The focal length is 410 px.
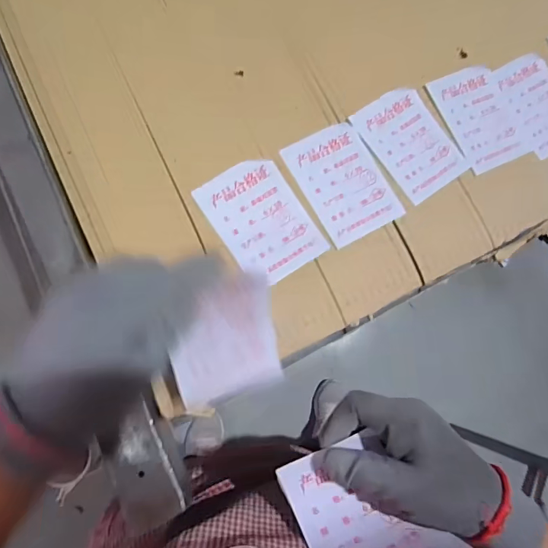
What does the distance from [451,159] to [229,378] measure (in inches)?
11.43

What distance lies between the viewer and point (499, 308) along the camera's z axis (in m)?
1.43

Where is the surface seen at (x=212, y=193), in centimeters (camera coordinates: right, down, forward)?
(-5.3, -6.9, 34.9)

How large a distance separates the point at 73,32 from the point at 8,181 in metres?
0.16

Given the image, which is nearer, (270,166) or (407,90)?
(270,166)

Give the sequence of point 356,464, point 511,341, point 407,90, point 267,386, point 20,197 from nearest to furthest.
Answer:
point 356,464 < point 20,197 < point 407,90 < point 267,386 < point 511,341

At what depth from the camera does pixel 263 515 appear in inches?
11.70

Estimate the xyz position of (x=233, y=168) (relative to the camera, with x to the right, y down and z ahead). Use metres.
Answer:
(-0.035, -0.091, 0.354)

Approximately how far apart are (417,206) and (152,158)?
0.791 feet

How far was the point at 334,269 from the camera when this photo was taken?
351mm

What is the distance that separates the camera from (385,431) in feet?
0.87

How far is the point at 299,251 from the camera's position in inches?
13.77

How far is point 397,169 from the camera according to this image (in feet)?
1.25

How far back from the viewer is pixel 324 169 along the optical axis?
371 millimetres

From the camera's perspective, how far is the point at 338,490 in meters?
0.29

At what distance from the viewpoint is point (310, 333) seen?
1.108 feet

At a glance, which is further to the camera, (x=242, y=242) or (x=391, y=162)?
(x=391, y=162)

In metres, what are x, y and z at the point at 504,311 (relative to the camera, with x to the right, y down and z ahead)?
(0.805, 0.132, 1.424)

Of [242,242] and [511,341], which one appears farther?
[511,341]

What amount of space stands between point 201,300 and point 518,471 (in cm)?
107.3

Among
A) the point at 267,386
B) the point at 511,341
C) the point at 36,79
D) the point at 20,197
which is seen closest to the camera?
the point at 20,197

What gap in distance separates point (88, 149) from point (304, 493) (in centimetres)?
31.9

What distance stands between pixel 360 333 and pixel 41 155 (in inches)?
42.34
